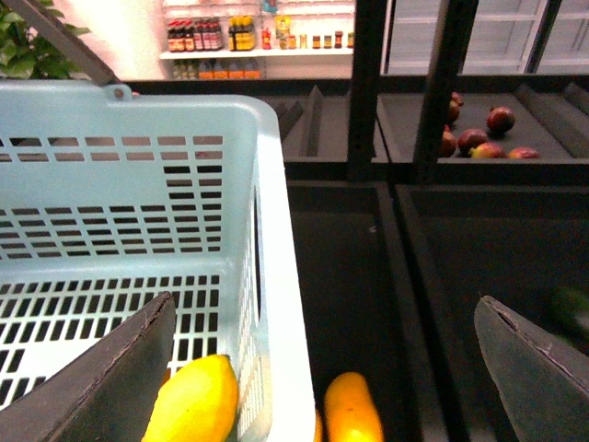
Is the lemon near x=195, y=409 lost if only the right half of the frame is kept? yes
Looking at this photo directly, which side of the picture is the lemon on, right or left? left
